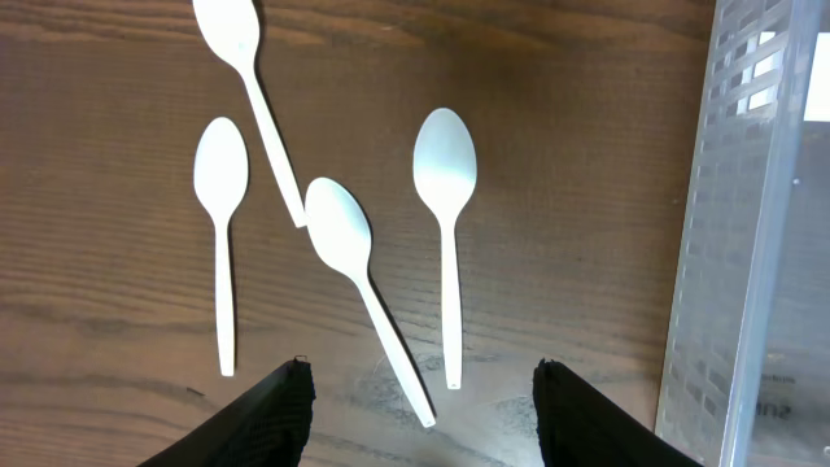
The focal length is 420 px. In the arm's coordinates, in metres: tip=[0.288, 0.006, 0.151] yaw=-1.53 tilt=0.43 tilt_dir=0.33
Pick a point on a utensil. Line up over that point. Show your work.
Utensil: at (445, 151)
Going straight down, the gripper lands at: (450, 277)
Error right in the picture ≈ -0.004 m
Error up in the picture ≈ 0.076 m
Picture right, in the arm's axes = (cos(yaw), sin(yaw)) = (cos(-1.53), sin(-1.53)) = (0.041, -0.999)
Picture up, in the arm's axes = (-sin(yaw), cos(yaw)) = (0.999, 0.041)
Move = error right × picture right + error up × picture up = -0.004 × (0.041, -0.999) + 0.076 × (0.999, 0.041) = (0.076, 0.007) m
New position = tip + move = (0.288, 0.006) + (0.076, 0.007) = (0.364, 0.013) m
Distance to move = √(0.076² + 0.007²) = 0.076 m
Already lined up (within 0.02 m)? 0.076 ≥ 0.02, so no
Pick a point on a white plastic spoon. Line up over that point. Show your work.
White plastic spoon: at (221, 169)
Going straight down, the gripper lands at: (450, 277)
Error right in the picture ≈ -0.148 m
Error up in the picture ≈ 0.066 m
Picture right, in the arm's axes = (cos(yaw), sin(yaw)) = (cos(-1.53), sin(-1.53)) = (0.041, -0.999)
Picture up, in the arm's axes = (-sin(yaw), cos(yaw)) = (0.999, 0.041)
Move = error right × picture right + error up × picture up = -0.148 × (0.041, -0.999) + 0.066 × (0.999, 0.041) = (0.060, 0.151) m
New position = tip + move = (0.288, 0.006) + (0.060, 0.151) = (0.348, 0.157) m
Distance to move = √(0.060² + 0.151²) = 0.162 m
Already lined up (within 0.02 m)? 0.162 ≥ 0.02, so no
